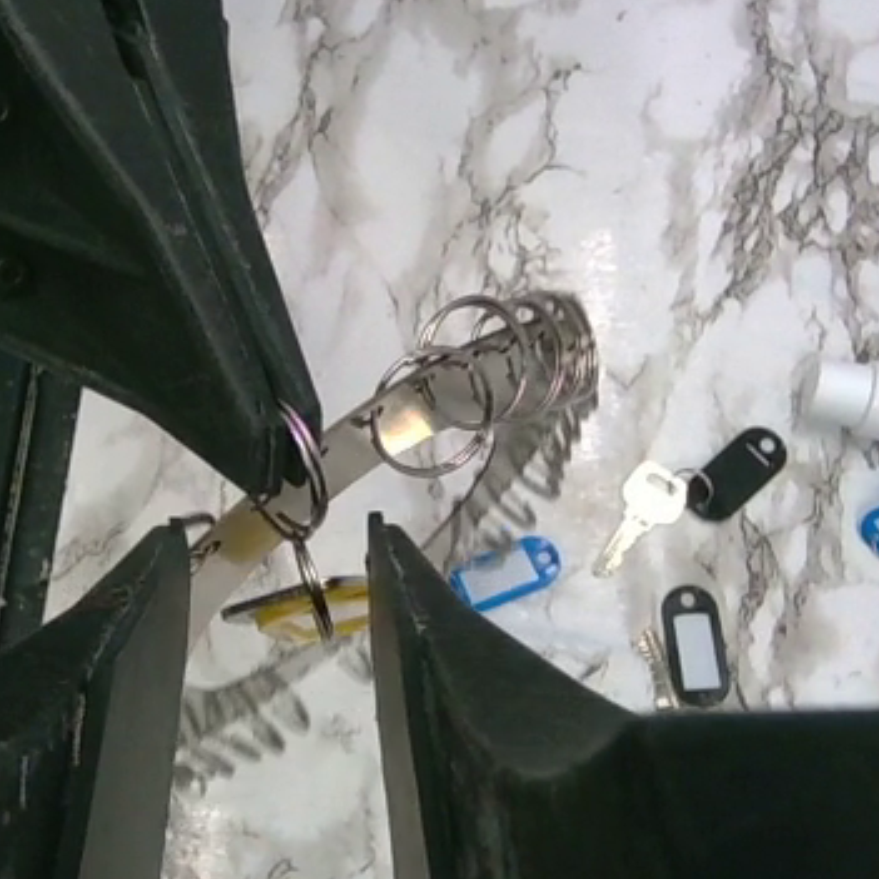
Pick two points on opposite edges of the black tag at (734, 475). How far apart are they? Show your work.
Real size ≈ 4.8 cm
Opposite edges: (693, 510), (780, 438)
Size in the image = sqrt((780 - 693)^2 + (510 - 438)^2) = 113 px
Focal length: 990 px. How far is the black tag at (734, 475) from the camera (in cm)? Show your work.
Distance from the camera = focal length * real size / size in the image = 990 * 4.8 / 113 = 42.1 cm
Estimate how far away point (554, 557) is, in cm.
41.5
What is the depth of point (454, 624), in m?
0.103
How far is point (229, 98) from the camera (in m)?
0.153
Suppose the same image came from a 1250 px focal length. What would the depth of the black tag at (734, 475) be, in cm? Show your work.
Distance from the camera = focal length * real size / size in the image = 1250 * 4.8 / 113 = 53.1 cm
